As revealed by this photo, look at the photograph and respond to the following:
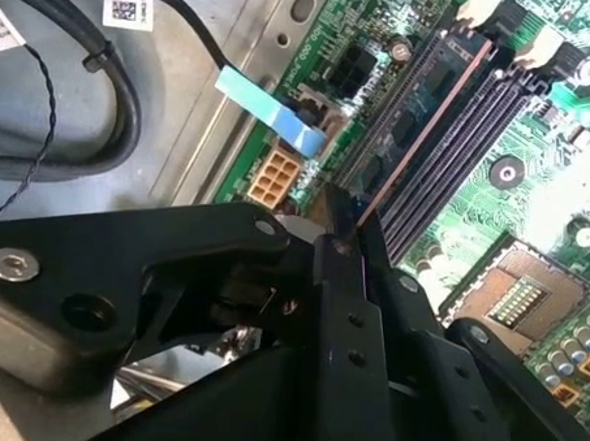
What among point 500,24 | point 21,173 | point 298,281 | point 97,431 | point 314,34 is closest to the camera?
point 97,431

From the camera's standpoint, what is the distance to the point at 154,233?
93 millimetres

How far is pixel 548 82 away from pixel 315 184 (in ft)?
0.250

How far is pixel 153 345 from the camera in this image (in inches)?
3.87

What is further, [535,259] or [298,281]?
[535,259]

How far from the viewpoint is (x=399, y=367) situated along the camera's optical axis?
0.096 metres

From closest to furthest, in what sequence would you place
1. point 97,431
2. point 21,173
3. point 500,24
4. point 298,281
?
point 97,431
point 298,281
point 500,24
point 21,173

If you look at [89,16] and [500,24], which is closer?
[500,24]

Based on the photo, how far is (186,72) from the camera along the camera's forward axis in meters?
0.176

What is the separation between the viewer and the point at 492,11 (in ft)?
0.439

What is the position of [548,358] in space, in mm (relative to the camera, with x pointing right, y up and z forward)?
(103, -56, 202)

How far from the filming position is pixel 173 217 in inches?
3.96

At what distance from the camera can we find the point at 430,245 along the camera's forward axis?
184 millimetres

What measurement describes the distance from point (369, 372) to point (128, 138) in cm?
13.4

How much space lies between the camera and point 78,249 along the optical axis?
8.2 cm

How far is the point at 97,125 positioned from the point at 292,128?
0.080 m

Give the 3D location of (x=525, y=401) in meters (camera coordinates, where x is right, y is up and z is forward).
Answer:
(0.044, -0.034, 0.094)

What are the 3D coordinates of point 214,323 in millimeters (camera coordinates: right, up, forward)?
(-17, -22, 108)

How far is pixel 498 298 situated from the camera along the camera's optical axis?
0.624ft

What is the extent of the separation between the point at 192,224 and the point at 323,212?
0.052m

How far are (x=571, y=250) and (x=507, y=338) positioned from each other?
43mm

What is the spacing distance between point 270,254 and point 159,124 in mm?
98

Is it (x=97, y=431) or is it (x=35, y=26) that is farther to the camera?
(x=35, y=26)
